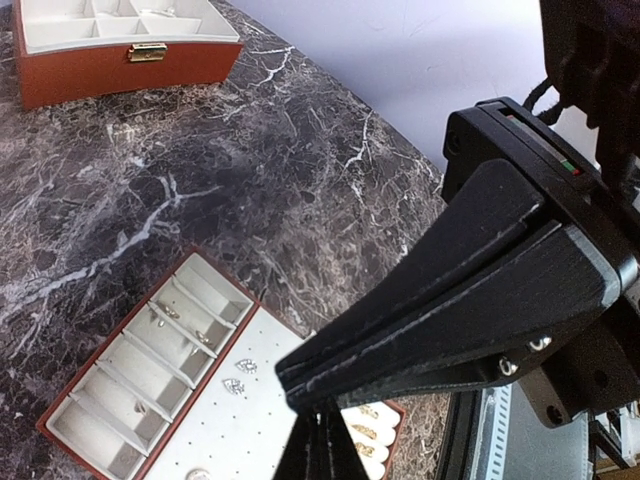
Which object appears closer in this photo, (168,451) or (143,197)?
(168,451)

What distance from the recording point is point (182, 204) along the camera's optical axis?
0.861ft

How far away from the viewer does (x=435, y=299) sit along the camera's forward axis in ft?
0.234

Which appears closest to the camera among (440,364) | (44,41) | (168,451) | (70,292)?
(440,364)

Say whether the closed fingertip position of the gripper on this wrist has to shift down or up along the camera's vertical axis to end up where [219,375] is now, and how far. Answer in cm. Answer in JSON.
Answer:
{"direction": "down", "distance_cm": 2.7}

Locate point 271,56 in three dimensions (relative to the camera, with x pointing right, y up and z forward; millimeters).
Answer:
(-61, 277, 462)

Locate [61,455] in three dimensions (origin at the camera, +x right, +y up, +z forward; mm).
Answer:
(-142, -122, 132)

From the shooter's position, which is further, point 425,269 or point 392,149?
point 392,149

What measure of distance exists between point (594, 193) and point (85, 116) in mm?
343

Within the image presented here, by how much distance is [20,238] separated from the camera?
0.571ft

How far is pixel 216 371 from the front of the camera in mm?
192

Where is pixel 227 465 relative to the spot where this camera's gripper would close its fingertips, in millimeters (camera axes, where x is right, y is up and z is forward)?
(-51, -75, 72)

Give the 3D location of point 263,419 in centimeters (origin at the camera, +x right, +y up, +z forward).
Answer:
(-3.0, -11.0, 19.1)

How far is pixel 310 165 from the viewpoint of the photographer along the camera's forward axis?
37.7 centimetres

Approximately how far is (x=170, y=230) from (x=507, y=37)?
0.578 m

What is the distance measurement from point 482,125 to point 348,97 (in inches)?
18.66

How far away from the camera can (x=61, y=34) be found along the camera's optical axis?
23.6 centimetres

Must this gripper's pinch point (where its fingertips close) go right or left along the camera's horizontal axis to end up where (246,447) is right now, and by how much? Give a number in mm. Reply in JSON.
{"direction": "left", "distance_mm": 41}

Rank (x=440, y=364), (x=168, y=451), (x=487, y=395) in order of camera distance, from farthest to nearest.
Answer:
(x=487, y=395) > (x=168, y=451) > (x=440, y=364)

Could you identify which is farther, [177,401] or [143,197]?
[143,197]

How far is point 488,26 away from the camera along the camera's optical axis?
43.9 centimetres

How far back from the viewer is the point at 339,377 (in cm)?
7.3

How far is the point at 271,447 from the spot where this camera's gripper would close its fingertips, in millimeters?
119

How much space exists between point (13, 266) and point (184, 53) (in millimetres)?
248

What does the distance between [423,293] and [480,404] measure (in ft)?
1.189

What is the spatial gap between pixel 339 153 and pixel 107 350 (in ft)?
1.128

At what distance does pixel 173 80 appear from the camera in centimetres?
31.4
